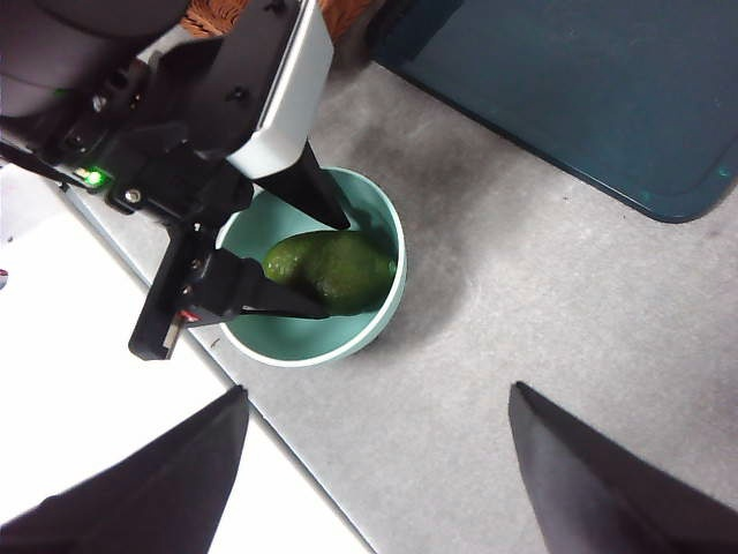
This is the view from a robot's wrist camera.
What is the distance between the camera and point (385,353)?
Depth: 32.3 cm.
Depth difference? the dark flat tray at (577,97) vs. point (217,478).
My estimate is 22.8 cm.
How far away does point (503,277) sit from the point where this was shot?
Approximately 31.5 cm.
